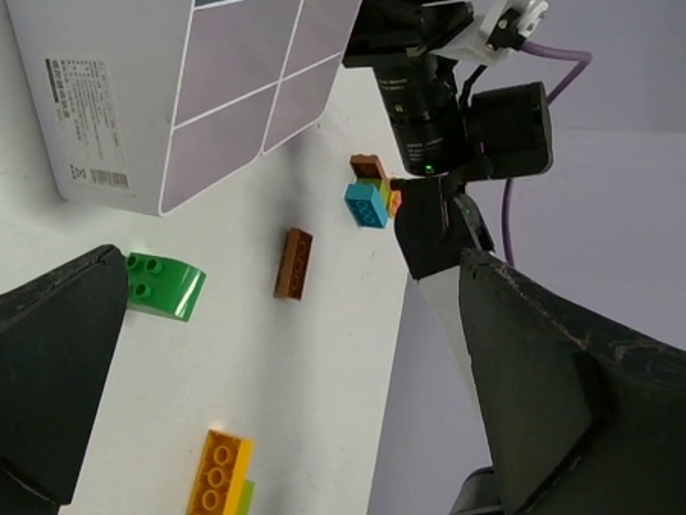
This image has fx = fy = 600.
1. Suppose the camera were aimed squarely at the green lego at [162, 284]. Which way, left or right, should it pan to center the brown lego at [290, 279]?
right
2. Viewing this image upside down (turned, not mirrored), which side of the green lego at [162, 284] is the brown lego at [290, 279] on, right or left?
left
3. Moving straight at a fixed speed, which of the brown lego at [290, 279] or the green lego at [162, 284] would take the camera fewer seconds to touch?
the green lego
